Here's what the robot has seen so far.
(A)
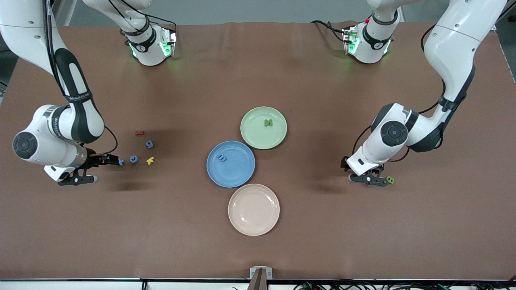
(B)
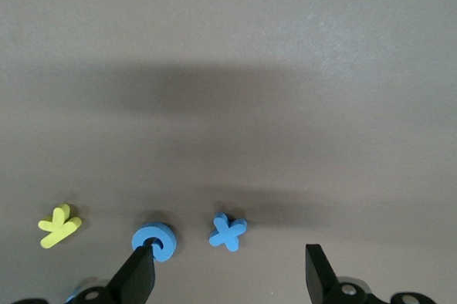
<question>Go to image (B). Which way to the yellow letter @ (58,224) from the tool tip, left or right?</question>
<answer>left</answer>
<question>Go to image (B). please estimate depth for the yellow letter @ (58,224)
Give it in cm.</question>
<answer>22.0cm</answer>
